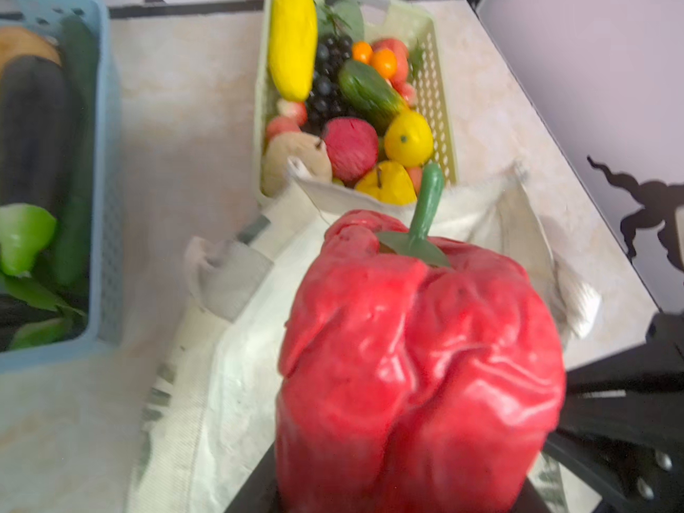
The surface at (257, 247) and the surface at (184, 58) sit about 34.8 centimeters from each other.
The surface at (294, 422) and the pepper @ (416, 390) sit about 2.3 centimeters from each other.
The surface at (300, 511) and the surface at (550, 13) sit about 75.1 centimeters from each other.
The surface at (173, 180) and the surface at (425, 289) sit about 37.1 centimeters from each other.
